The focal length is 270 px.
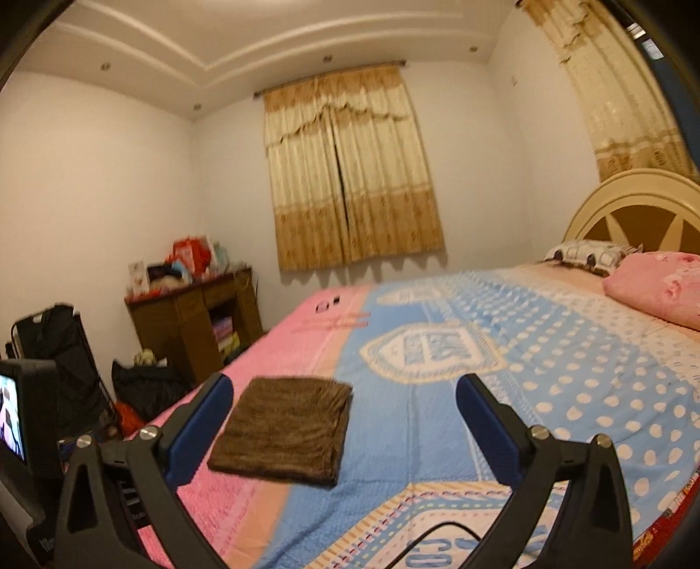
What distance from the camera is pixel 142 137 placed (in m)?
1.655

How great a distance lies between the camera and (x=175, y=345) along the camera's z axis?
4.963 ft

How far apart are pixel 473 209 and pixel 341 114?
148.6cm

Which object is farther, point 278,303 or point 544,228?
point 278,303

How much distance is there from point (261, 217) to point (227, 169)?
704mm

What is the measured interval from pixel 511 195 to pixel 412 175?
0.958m

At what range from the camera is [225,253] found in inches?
99.38

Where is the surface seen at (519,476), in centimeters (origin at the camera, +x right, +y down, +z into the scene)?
(5.4, 5.8, 5.4)

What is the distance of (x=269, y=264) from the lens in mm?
2525

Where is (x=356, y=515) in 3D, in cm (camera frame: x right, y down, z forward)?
(1.0, 25.4, 21.4)

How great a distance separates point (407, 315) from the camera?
905mm

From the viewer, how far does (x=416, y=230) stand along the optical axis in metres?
2.251

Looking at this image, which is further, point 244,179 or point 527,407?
point 244,179

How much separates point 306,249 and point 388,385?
2.028m

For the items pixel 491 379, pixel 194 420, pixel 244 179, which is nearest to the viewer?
pixel 194 420

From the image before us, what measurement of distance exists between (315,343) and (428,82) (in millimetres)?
2651

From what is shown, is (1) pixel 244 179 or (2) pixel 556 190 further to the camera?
(1) pixel 244 179

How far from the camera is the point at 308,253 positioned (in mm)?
2403

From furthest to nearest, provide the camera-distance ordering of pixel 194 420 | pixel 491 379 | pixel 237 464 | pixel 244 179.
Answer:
pixel 244 179 → pixel 491 379 → pixel 237 464 → pixel 194 420

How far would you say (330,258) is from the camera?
7.822 feet

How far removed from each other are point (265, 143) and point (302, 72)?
875 mm

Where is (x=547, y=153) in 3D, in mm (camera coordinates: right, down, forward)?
(1588, -1080, 1521)

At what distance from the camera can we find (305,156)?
2.269 metres
